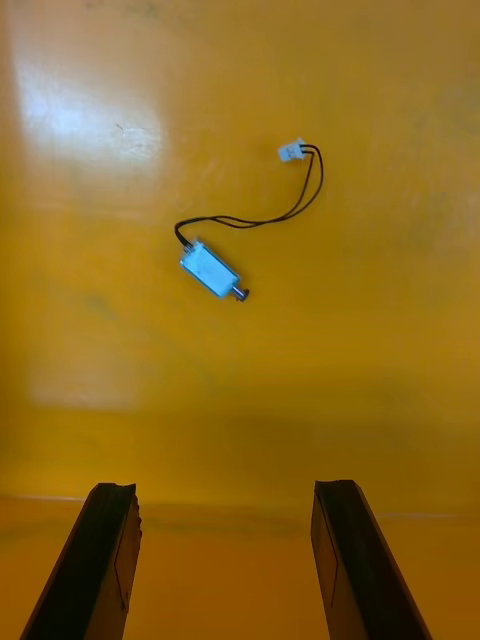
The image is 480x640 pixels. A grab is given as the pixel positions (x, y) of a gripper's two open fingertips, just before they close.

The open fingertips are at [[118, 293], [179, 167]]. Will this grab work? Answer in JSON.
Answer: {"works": false, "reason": "misses"}

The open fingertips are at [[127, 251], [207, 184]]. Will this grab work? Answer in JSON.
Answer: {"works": false, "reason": "misses"}

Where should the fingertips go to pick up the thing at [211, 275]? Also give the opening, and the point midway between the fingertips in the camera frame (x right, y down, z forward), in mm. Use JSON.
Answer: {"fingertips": [[188, 304], [247, 240]], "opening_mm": 34, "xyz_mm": [-5, -14, 150]}

